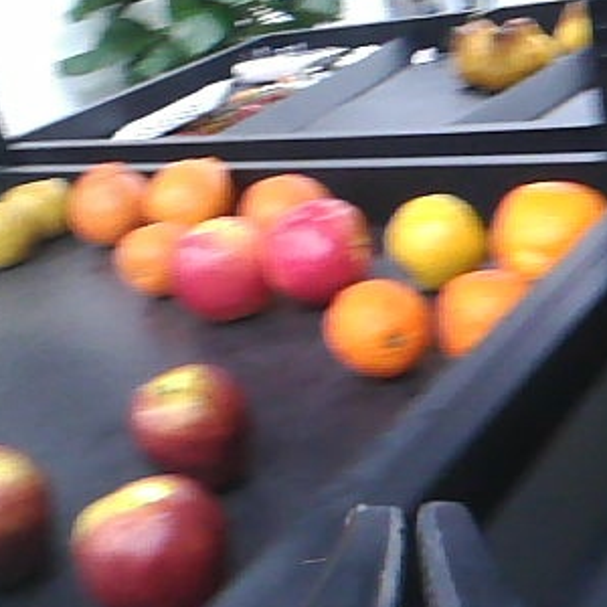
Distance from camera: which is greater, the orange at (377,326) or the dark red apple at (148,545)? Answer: orange
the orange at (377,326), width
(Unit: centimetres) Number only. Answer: 8.2
